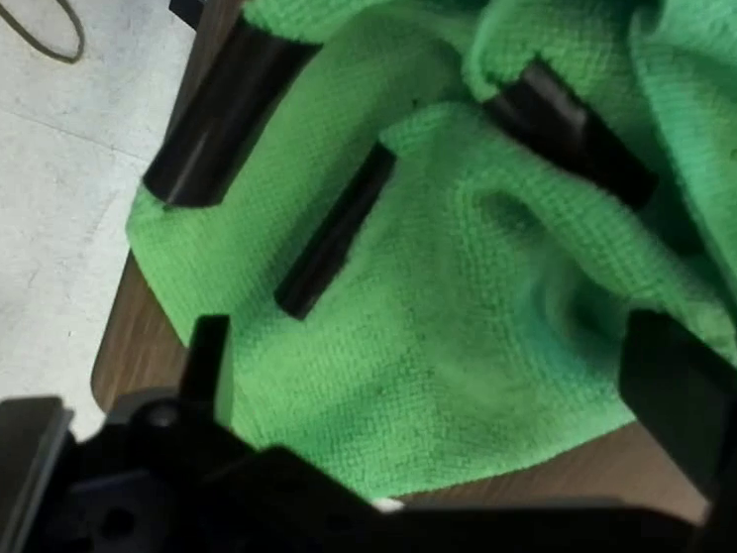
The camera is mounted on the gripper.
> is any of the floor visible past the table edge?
Yes, a pale floor shows on the left side.
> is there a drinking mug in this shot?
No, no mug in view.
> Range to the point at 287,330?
~186 mm
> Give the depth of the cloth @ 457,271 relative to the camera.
~159 mm
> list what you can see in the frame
A crumpled green cloth, some dark strip- or tube-like pieces on it, a brown wood-look surface, a pale floor with a thin cord, and black gripper parts at the edges.
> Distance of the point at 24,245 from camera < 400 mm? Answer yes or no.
no
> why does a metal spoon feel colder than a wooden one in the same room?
Metal conducts heat away from your hand faster than wood does, so it feels colder at the same temperature.
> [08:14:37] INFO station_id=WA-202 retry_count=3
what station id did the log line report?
The station id is WA-202.
